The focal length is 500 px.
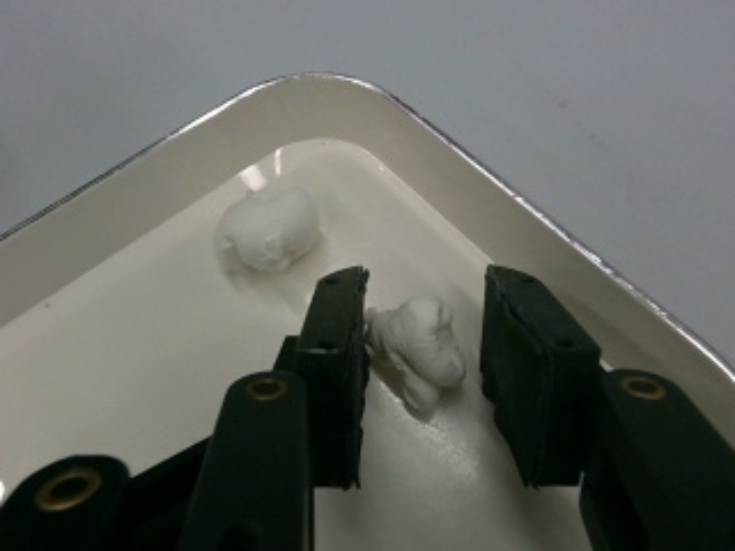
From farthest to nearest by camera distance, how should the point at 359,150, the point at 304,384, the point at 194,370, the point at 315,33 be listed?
the point at 315,33
the point at 359,150
the point at 194,370
the point at 304,384

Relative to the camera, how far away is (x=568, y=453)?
0.071 metres

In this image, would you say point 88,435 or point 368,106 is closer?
point 88,435

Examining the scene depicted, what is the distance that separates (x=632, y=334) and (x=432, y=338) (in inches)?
1.64

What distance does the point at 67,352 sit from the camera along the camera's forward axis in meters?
0.123

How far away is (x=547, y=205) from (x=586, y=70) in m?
0.055

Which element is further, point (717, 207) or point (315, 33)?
point (315, 33)

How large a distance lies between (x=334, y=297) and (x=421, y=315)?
0.066ft

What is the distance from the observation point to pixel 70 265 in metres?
0.130

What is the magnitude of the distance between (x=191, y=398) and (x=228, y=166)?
0.065 m

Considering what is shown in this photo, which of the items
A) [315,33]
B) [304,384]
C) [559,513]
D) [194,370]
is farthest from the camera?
[315,33]

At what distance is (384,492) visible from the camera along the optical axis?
10.0 centimetres

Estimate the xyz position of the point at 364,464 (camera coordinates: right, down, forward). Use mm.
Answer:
(-1, 39, 103)

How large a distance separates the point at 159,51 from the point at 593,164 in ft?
0.493

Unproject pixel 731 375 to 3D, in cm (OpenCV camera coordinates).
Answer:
(6.5, 1.8, 8.7)

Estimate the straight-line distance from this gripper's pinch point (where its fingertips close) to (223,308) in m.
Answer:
0.049

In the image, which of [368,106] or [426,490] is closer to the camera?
[426,490]

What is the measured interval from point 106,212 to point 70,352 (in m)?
0.036

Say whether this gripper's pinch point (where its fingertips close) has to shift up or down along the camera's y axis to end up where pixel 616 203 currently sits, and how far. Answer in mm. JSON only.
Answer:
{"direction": "up", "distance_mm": 25}

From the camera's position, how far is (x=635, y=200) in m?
0.129

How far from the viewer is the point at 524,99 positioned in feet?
0.491

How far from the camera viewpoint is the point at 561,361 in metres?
0.067

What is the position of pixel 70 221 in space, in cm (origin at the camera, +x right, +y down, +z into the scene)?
(-7.4, -1.3, 12.6)

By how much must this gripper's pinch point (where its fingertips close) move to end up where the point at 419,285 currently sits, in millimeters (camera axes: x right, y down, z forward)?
(0, -4, 9)

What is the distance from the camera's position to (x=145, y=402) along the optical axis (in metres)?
0.114

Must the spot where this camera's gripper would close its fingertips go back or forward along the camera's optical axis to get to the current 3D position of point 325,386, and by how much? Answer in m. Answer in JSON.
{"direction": "back", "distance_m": 0.041}

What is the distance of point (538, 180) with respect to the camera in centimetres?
13.5
